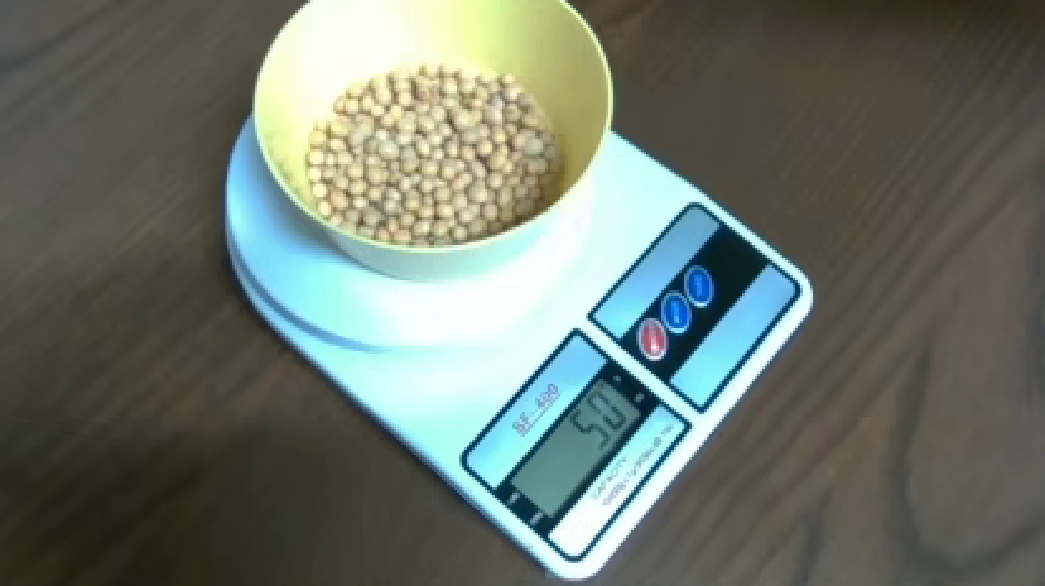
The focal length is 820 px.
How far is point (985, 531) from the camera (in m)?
0.294
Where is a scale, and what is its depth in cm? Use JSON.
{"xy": [554, 372], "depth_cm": 30.0}
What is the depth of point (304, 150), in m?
0.301
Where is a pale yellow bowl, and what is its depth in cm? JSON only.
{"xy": [435, 8], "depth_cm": 30.2}
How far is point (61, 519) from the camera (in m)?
0.311
